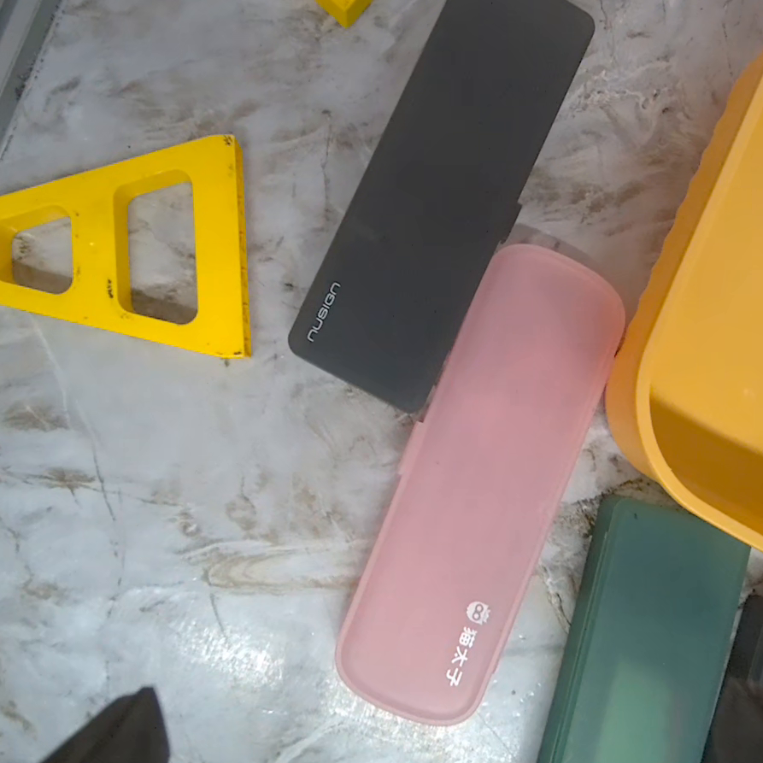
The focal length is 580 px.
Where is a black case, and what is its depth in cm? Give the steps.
Position in the image: (431, 214)
Edges: (376, 148), (517, 215)
Apparent size = sqrt((517 - 376)**2 + (215 - 148)**2) = 156 px
Actual size ~ 7.0 cm
Distance = focal length * actual size / apparent size = 580 * 7.0 / 156 = 26.0 cm
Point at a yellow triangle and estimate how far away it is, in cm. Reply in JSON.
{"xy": [89, 199], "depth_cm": 25.5}
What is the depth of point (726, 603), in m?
0.28
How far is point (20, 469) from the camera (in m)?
0.27
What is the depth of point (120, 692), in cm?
26.8
